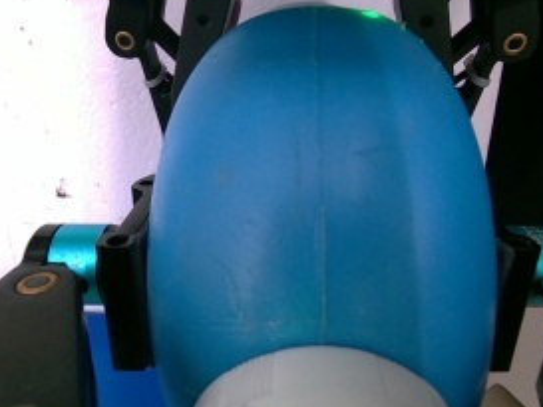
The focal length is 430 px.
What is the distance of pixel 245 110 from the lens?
69 millimetres

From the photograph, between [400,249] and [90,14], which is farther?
[90,14]

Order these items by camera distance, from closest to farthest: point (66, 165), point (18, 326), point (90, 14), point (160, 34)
point (18, 326)
point (160, 34)
point (90, 14)
point (66, 165)

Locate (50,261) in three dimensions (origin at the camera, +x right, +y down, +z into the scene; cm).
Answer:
(-4.3, 1.1, 8.2)

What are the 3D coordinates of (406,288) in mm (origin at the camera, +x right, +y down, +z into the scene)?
(20, 13, 65)

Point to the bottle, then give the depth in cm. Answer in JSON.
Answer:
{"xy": [325, 213], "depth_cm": 6.5}

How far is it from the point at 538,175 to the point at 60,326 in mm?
357

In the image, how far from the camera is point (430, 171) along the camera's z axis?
68 millimetres

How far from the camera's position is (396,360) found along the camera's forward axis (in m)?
0.064

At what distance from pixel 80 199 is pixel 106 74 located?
0.265 feet

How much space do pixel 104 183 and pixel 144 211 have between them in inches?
7.45

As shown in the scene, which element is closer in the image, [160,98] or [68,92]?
[160,98]

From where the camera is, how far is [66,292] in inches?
2.73

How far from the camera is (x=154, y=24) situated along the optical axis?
12.5cm

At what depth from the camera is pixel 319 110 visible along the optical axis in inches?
2.66

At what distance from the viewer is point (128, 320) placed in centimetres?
8.1

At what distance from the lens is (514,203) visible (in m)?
0.343
